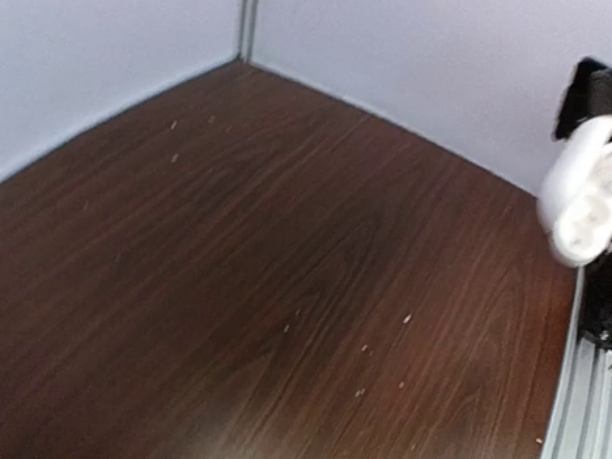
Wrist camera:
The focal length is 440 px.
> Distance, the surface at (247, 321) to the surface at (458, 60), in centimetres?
53.7
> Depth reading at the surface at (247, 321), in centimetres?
40.4
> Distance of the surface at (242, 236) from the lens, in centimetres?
48.1
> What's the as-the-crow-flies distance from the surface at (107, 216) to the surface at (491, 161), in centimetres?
60.5
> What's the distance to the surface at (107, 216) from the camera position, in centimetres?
47.3
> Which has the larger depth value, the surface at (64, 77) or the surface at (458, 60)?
surface at (458, 60)
